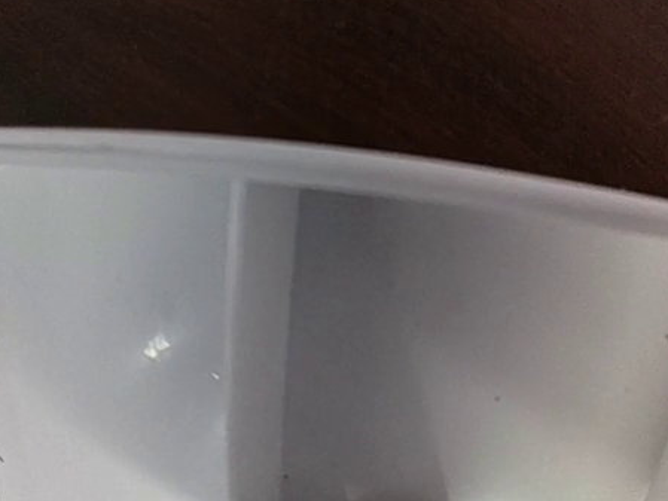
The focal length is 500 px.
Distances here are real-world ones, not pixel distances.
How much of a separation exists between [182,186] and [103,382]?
42mm

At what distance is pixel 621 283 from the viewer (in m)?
0.075

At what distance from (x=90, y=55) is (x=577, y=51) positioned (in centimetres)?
8.4

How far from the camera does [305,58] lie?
0.075m

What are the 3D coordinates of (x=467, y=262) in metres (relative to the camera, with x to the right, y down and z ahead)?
(0.021, 0.002, 0.077)

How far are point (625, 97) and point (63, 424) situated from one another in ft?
0.409

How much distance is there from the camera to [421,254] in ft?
0.256

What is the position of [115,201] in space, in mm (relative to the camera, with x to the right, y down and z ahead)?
(-38, -9, 81)

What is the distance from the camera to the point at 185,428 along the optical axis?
0.088 metres

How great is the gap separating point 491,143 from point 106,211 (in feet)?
0.215

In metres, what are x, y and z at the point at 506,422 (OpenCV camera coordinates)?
(0.030, 0.031, 0.082)

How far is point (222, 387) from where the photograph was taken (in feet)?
0.281

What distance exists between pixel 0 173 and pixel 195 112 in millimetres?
43

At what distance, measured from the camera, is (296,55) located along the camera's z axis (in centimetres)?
7.6

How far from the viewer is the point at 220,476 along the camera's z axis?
89 millimetres

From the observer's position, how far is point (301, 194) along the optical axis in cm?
7.8

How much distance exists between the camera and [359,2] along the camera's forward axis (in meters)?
0.073
